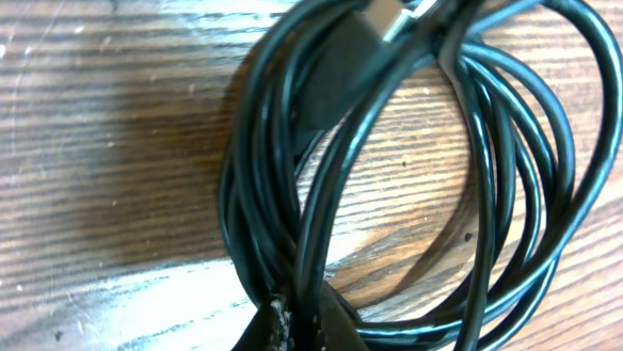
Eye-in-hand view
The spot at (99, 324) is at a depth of 101 millimeters.
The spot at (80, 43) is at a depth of 81 millimeters.
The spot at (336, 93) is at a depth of 88 millimeters.
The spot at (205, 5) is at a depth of 87 millimeters.
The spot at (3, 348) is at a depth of 95 millimeters.
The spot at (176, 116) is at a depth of 92 millimeters.
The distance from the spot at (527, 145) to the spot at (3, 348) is 171 millimeters.
